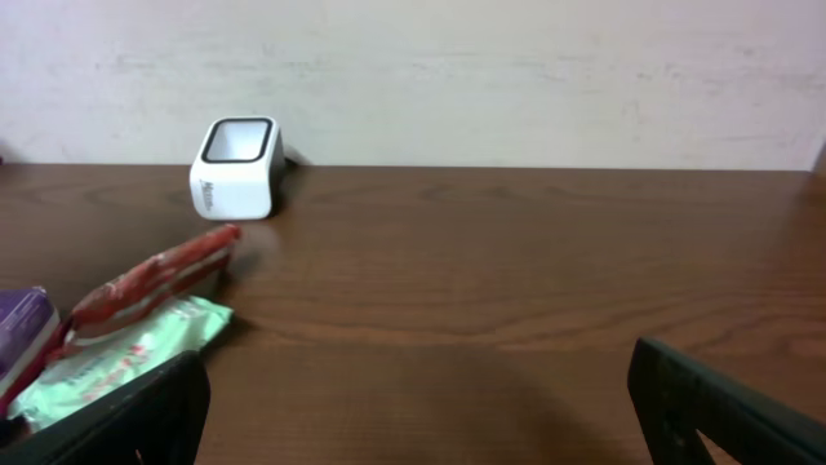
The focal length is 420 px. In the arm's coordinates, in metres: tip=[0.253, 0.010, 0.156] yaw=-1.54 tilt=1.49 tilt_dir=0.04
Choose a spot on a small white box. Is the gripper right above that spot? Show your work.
Small white box: pixel (236, 172)
Where the gripper would land: below the image
Gap right in the image ≈ -0.192 m
Gap up in the image ≈ 0.358 m
Image right, in the arm's axes = (cos(yaw), sin(yaw)) = (cos(-1.54), sin(-1.54)) = (0.031, -1.000)
Image up, in the arm's axes = (-sin(yaw), cos(yaw)) = (1.000, 0.031)
Move = gap right × image right + gap up × image up = -0.192 × (0.031, -1.000) + 0.358 × (1.000, 0.031) = (0.352, 0.203) m
Goal = tip + move = (0.253, 0.010) + (0.352, 0.203) = (0.605, 0.213) m
Distance to move = √(0.352² + 0.203²) = 0.406 m
Lined up (within 0.02 m)? 0.406 ≥ 0.02, so no
